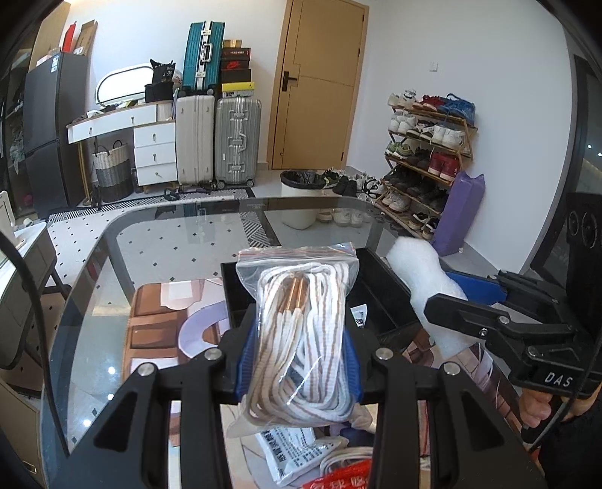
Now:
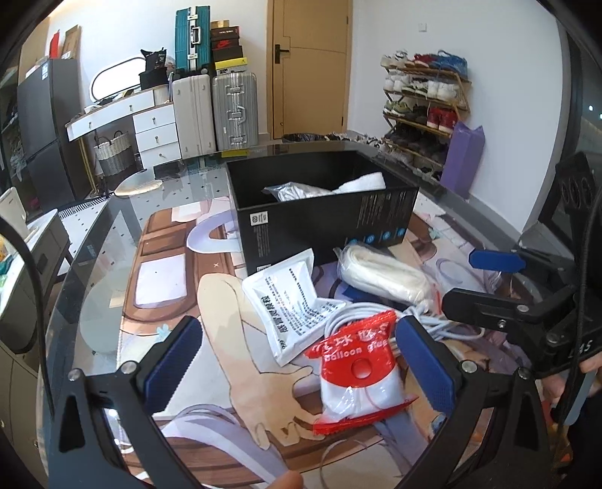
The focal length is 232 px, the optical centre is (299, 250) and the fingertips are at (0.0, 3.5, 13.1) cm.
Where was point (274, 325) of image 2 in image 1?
[274, 455]
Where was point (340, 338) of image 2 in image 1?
[335, 483]
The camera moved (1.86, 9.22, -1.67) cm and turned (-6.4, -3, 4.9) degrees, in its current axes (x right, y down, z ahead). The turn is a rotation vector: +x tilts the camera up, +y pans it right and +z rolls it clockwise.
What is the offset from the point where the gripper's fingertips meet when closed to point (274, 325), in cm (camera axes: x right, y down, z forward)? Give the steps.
Same point in image 1: (274, 455)
Lens distortion: too large to triangulate
Depth by eye ≈ 16.0 cm
Right of the camera ≈ -1.8 cm
Down from the camera ≈ 5.4 cm
From the fingertips = (right, down, depth) − fingertips = (-1.8, 5.4, 16.0) − (0.0, 3.5, 13.1) = (-1.8, 1.9, 2.9) cm
Between the fingers? no
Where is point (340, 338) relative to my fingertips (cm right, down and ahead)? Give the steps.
Same point in image 1: (335, 483)
Lens distortion: too large to triangulate
Depth by eye ≈ 12.7 cm
Right of the camera ≈ 2.4 cm
Down from the camera ≈ 5.2 cm
From the fingertips = (right, down, depth) − fingertips = (2.4, 5.2, 12.7) − (0.0, 3.5, 13.1) = (2.4, 1.7, -0.4) cm
Between the fingers? maybe
